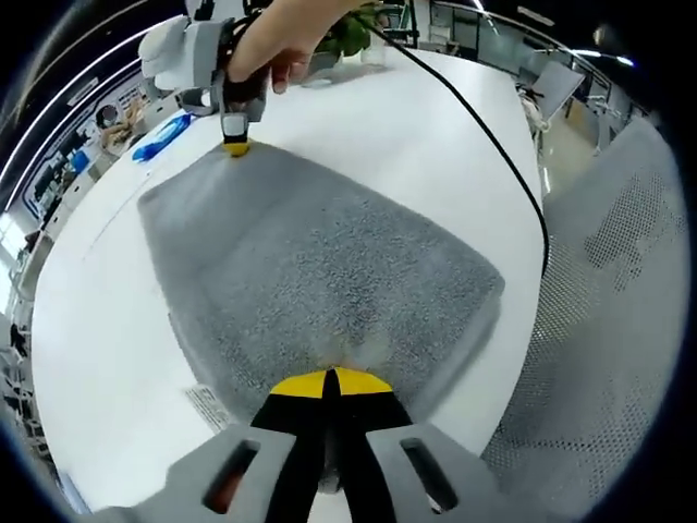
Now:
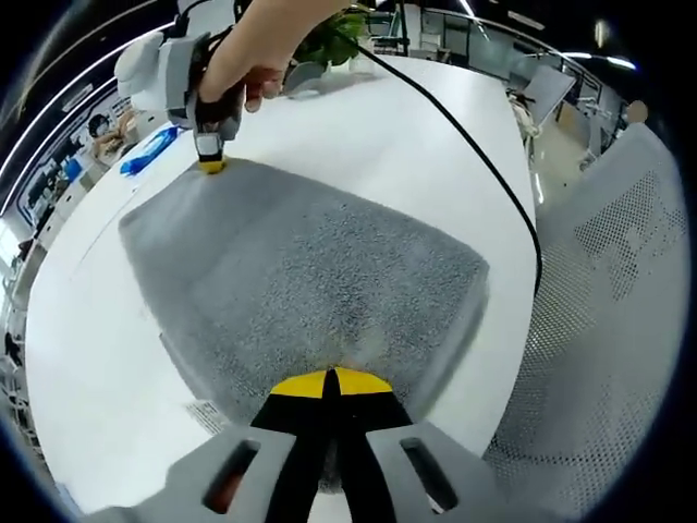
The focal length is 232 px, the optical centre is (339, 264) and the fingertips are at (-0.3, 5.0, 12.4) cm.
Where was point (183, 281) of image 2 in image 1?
[196, 265]
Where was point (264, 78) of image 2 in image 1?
[292, 60]
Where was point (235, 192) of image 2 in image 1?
[257, 177]
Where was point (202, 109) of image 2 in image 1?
[228, 89]
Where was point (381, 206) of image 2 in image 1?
[403, 207]
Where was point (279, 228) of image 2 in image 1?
[296, 219]
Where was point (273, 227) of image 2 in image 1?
[291, 217]
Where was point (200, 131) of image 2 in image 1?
[227, 111]
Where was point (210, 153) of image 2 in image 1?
[236, 133]
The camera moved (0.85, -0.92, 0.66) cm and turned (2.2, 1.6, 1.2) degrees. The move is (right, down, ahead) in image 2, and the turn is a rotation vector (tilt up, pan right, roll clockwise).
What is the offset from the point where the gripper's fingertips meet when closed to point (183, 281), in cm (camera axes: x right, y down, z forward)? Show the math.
Same point in image 1: (196, 265)
Lens distortion: too large to triangulate
Depth ≈ 15.0 cm
Right of the camera ≈ -12.1 cm
Down from the camera ≈ 1.3 cm
Offset = (right, down, depth) - fingertips = (-12.1, 1.3, 15.0) - (-0.3, 5.0, 12.4) = (-11.8, -3.7, 2.6) cm
Is that point where the fingertips would close? no
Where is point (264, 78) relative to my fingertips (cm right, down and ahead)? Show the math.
Same point in image 1: (292, 60)
Lens distortion: too large to triangulate
Depth ≈ 15.2 cm
Right of the camera ≈ -6.9 cm
Down from the camera ≈ -17.0 cm
Offset = (right, down, depth) - fingertips = (-6.9, -17.0, 15.2) - (-0.3, 5.0, 12.4) = (-6.6, -22.0, 2.8) cm
Is that point where the fingertips would close? no
